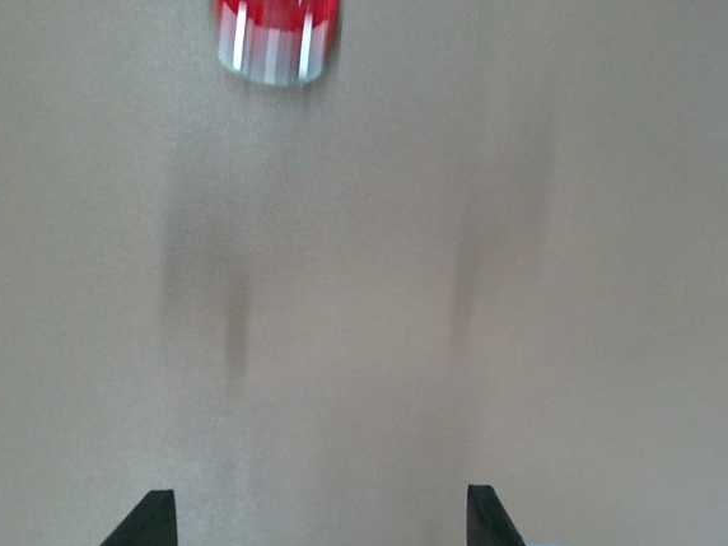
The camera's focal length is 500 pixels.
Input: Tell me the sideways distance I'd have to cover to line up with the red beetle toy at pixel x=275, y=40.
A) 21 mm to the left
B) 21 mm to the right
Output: A
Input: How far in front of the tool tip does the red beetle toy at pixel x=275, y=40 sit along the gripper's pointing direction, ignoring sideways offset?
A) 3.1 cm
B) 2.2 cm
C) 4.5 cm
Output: C
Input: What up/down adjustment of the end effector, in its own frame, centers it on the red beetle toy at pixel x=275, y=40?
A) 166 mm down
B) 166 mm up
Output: B
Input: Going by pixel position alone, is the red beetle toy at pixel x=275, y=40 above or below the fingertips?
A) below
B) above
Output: B
